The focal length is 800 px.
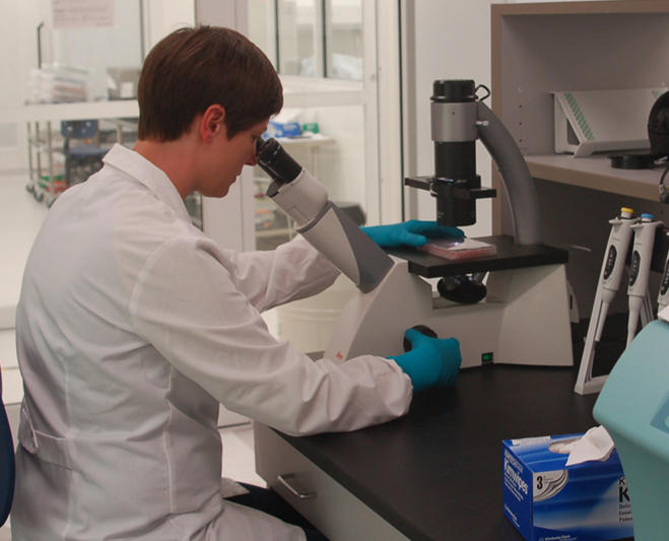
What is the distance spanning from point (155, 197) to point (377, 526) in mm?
553

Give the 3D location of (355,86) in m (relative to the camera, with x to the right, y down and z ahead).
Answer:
(0.09, -0.75, 3.24)

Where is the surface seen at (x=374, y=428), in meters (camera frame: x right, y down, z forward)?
(0.06, 0.24, 1.20)

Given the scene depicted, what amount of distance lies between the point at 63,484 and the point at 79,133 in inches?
78.0

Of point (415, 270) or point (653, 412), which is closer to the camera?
point (653, 412)

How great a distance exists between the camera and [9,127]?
274 cm

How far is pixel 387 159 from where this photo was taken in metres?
3.33

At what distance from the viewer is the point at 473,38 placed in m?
3.16

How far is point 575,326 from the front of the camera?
1.63 meters

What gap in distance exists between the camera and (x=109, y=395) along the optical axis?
1081 millimetres

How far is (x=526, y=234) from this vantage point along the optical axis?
1.48 metres

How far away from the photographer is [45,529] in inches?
44.3

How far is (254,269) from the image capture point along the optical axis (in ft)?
5.07

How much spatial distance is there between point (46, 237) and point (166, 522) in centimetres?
44

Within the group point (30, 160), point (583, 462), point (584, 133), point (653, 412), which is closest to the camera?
point (653, 412)

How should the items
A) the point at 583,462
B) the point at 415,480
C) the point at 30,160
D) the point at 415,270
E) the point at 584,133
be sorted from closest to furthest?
1. the point at 583,462
2. the point at 415,480
3. the point at 415,270
4. the point at 584,133
5. the point at 30,160

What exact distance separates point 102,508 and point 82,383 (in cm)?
17

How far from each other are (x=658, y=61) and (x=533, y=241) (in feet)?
2.00

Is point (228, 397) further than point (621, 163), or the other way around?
point (621, 163)

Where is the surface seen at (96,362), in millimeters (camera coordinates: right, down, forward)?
(-321, 125, 1073)

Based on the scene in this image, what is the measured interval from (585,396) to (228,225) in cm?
185

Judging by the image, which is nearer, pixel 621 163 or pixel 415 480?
pixel 415 480

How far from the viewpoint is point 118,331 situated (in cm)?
108
